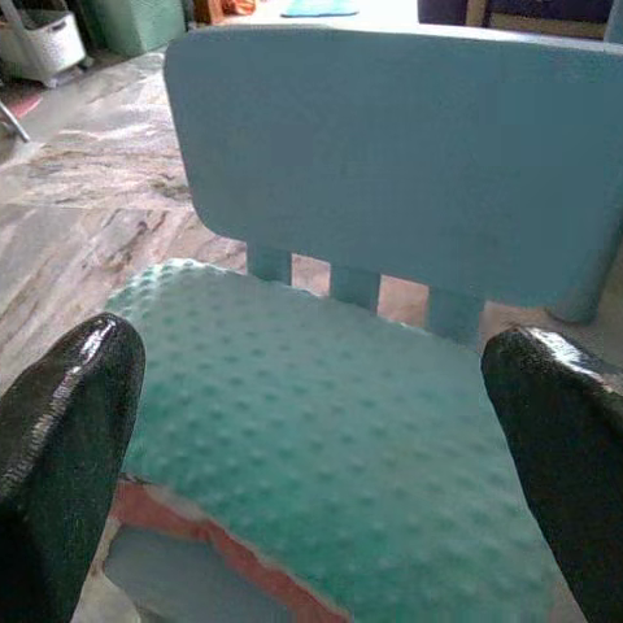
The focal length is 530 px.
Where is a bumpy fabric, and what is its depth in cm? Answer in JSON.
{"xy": [332, 431], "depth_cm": 35.4}
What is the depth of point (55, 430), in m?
0.066
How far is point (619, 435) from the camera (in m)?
0.066
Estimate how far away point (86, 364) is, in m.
0.078
